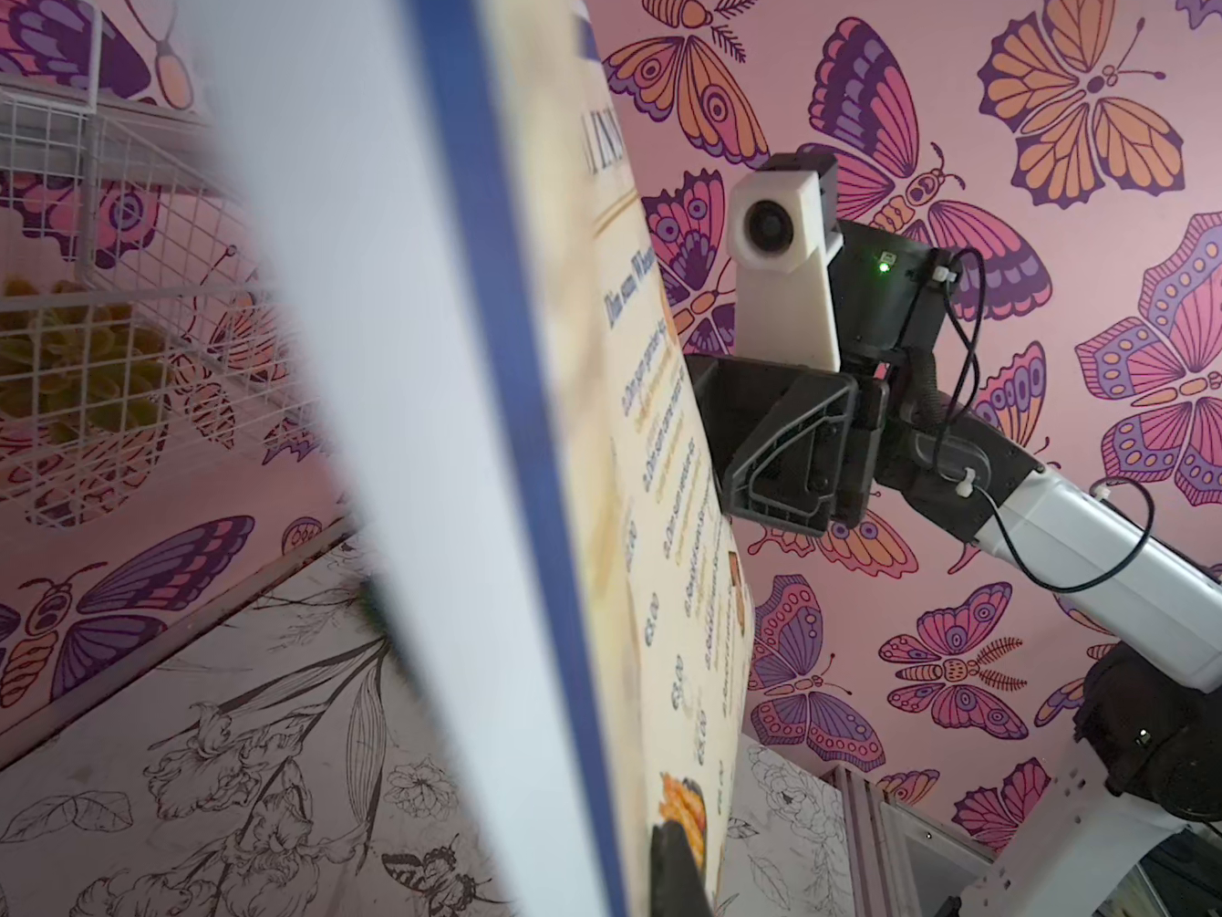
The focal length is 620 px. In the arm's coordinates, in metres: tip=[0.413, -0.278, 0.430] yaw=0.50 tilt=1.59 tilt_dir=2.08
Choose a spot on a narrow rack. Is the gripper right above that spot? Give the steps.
Narrow rack: pixel (44, 254)
Spot straight below the gripper: below the picture
Offset right in the picture ≈ -0.326 m
Offset up in the picture ≈ 0.293 m
Picture right, in the arm's axes = (cos(yaw), sin(yaw)) = (cos(0.50), sin(0.50)) = (0.878, 0.479)
Picture up, in the arm's axes = (-sin(yaw), cos(yaw)) = (-0.479, 0.878)
Move = offset right · picture right + offset up · picture up = -0.326 · (0.878, 0.479) + 0.293 · (-0.479, 0.878) = (-0.427, 0.101) m
Target = tip + move = (0.413, -0.278) + (-0.427, 0.101) = (-0.014, -0.177) m
Distance to move = √((-0.427)² + 0.101²) = 0.439 m
Lined up (within 0.02 m)? 0.439 ≥ 0.02, so no
